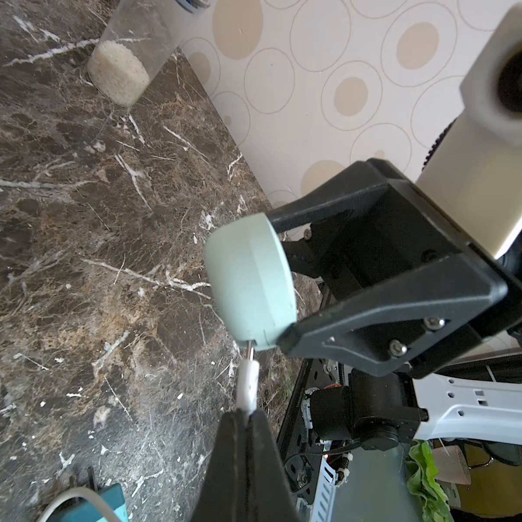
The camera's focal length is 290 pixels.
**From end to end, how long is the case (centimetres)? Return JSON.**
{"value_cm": 4.5}

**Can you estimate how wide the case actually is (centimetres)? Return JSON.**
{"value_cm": 2.7}

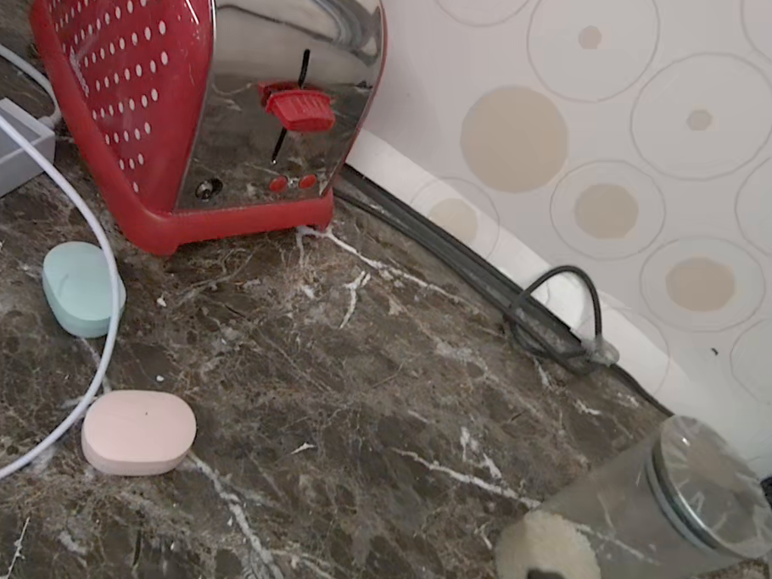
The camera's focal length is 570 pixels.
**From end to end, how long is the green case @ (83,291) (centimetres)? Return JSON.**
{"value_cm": 5.9}

